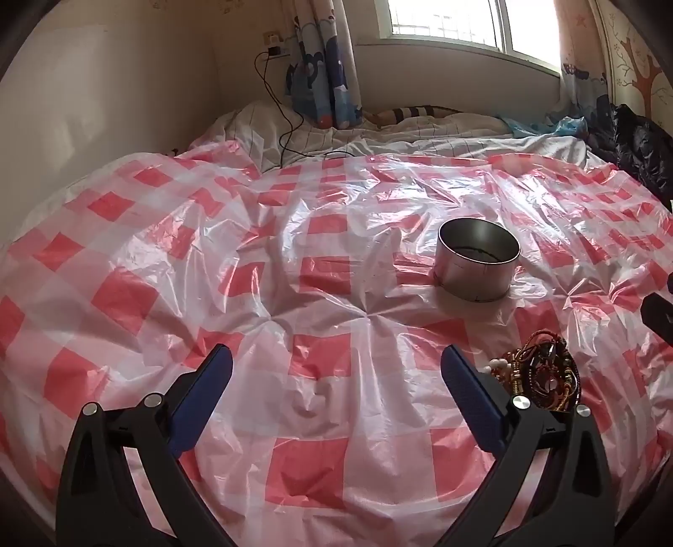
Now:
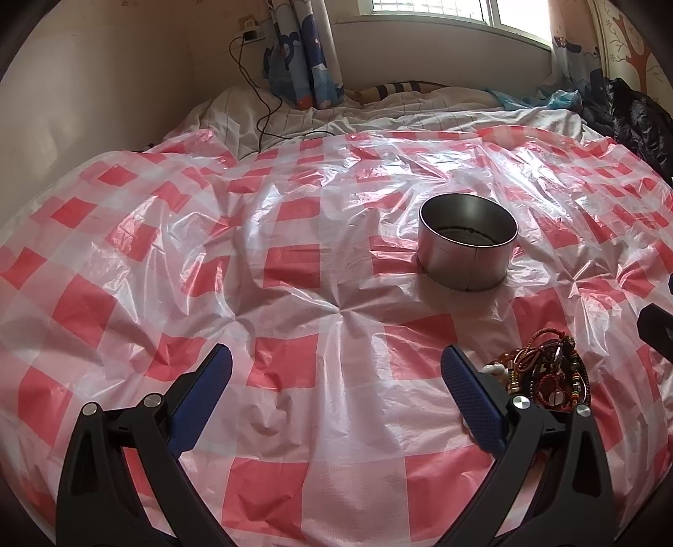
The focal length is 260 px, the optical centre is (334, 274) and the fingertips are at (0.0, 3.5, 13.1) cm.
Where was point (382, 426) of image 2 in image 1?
[410, 405]
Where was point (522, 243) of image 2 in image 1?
[523, 262]
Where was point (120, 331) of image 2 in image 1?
[160, 322]
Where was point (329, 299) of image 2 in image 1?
[358, 305]
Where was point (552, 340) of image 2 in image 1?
[547, 340]
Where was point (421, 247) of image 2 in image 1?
[438, 263]
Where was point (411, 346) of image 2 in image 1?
[430, 344]
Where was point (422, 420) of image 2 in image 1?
[443, 401]
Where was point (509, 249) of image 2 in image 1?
[512, 267]
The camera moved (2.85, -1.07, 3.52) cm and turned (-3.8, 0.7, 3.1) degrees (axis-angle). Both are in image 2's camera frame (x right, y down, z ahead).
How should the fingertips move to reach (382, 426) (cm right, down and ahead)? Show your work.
Match in image 1: (410, 405)
Lens distortion: significant, but it mostly cancels in the depth
Without the rotation = (410, 405) rotated by (3.8, -0.7, -3.1) degrees = (411, 380)
Shift in y = 380 - 426 = -46 px
Pixels from centre = 380 - 274 = 106 px
Depth = (focal length * move down - pixels from centre * move ahead) / shift = (260 * (-1.07) - 106 * 3.52) / (-46) = (-278.2 - 373.12) / (-46) = -651.32 / (-46) = 14.2 cm
Right of the camera: about 3.1 cm
Down from the camera: about 9.6 cm
Offset = (right, down, depth) - fingertips = (3.1, 9.6, 14.2) - (0.0, 3.5, 13.1) = (3.1, 6.1, 1.1) cm
Is that point where the fingertips would close? no
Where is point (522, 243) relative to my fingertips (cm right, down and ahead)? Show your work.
Match in image 1: (523, 262)
Lens distortion: too large to triangulate
Depth by eye: about 22.8 cm
Right of the camera: about 20.5 cm
Down from the camera: about -3.3 cm
Offset = (right, down, depth) - fingertips = (20.5, -3.3, 22.8) - (0.0, 3.5, 13.1) = (20.5, -6.8, 9.7) cm
Is that point where the fingertips would close? no
